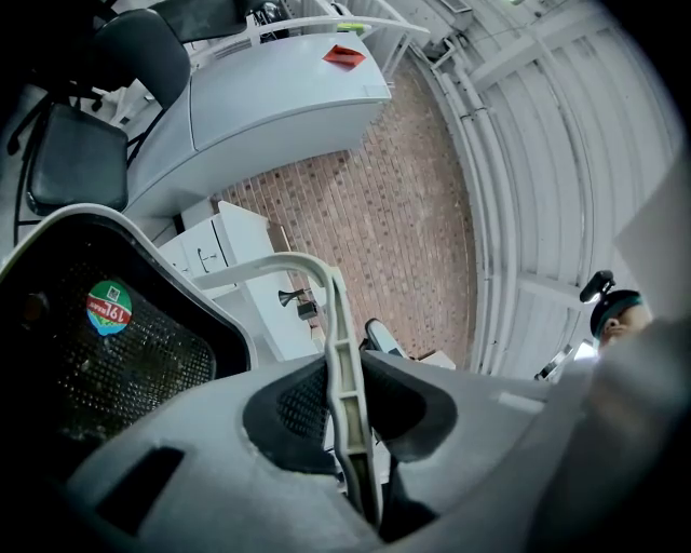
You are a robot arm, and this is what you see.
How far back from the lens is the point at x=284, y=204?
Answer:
107.9 cm.
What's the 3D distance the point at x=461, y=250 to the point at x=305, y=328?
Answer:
160.3 cm.
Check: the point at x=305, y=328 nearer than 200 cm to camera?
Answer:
Yes.
